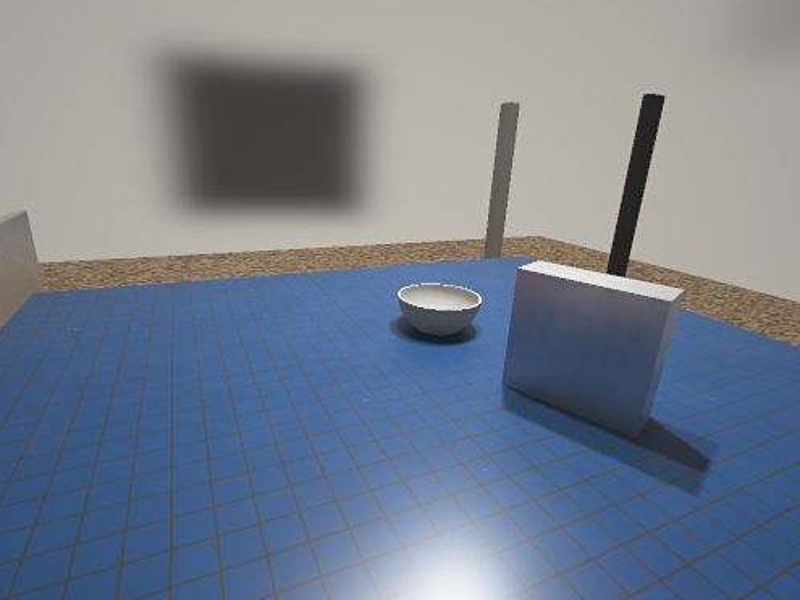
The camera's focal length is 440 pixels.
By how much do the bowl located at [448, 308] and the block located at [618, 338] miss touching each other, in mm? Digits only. 73
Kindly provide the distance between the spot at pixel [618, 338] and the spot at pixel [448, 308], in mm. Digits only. 233
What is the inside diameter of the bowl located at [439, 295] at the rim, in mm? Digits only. 86
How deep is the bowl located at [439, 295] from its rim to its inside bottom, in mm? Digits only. 33
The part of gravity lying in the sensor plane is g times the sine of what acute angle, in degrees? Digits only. 71
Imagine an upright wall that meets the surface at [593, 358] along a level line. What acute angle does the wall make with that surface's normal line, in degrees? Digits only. 90
